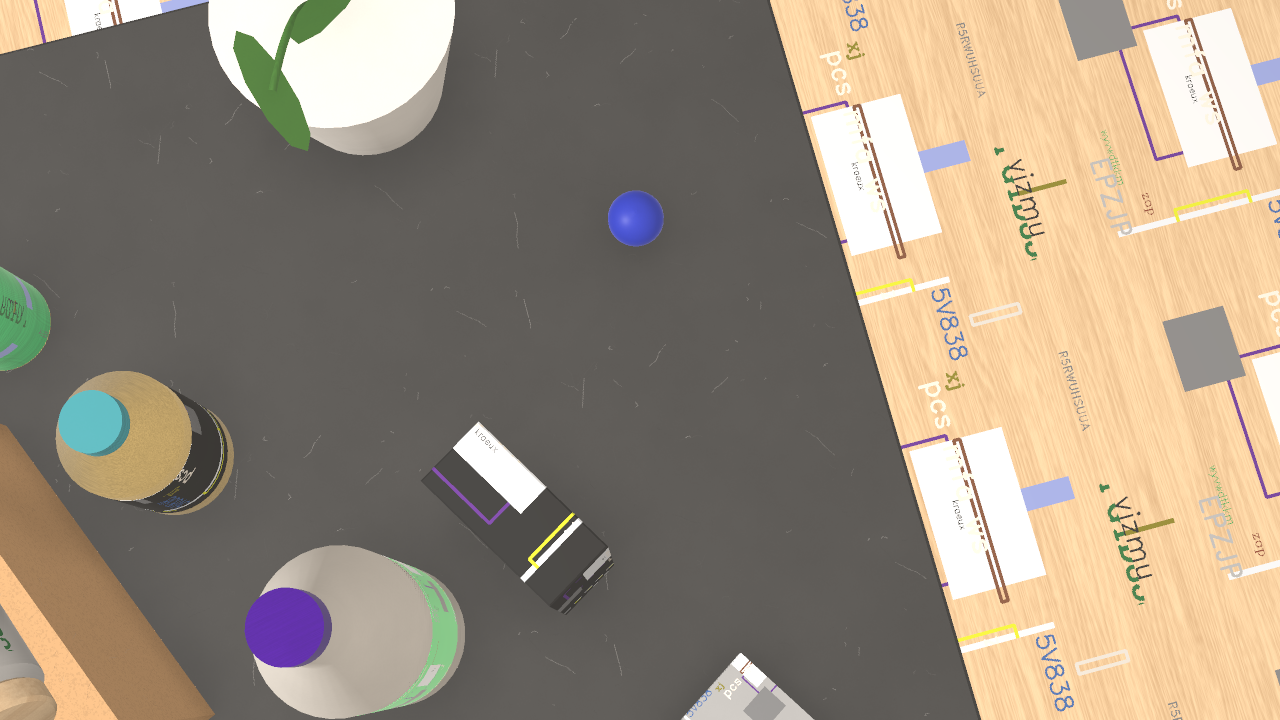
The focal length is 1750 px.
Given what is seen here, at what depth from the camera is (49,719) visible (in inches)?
34.09

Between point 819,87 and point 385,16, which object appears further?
point 819,87

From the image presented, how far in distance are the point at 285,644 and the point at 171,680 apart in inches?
11.29

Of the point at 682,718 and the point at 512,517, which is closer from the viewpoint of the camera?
the point at 512,517

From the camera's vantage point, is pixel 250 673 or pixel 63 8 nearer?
pixel 250 673

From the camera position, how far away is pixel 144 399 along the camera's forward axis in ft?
2.801

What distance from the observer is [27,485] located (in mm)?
926

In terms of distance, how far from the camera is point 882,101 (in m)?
1.942

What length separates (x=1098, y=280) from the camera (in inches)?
75.11

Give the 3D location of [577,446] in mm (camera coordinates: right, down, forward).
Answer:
(-35, 48, 974)

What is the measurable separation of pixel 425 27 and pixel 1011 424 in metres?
1.136

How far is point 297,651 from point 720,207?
0.428m

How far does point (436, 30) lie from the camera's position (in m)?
0.894

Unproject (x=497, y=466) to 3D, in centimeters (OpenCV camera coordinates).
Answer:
(-6.5, 4.9, 80.0)

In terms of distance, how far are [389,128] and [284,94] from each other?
0.131 meters

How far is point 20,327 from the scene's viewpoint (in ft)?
3.079

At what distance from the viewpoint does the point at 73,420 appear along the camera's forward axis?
0.821 metres
